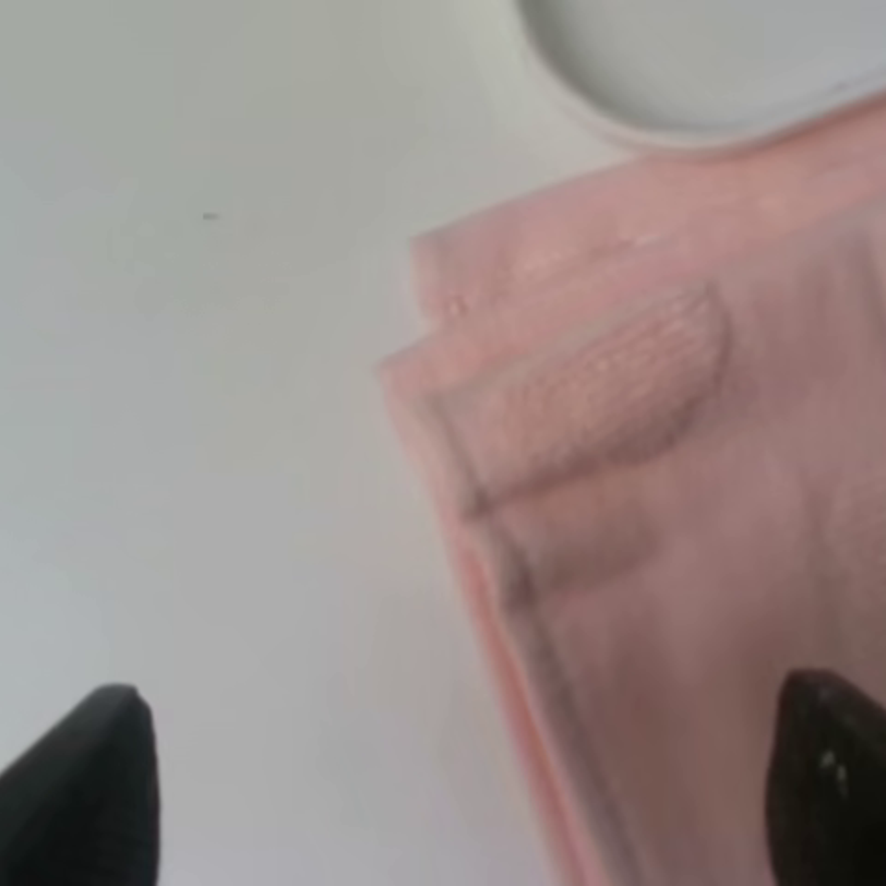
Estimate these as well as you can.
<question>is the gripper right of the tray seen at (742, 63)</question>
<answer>no</answer>
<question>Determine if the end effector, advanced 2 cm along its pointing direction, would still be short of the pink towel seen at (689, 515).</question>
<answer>yes</answer>
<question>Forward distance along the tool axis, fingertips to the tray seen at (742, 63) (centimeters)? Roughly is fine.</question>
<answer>9 cm.</answer>
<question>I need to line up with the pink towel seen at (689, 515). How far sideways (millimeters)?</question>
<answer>Best guess: 37 mm right.</answer>
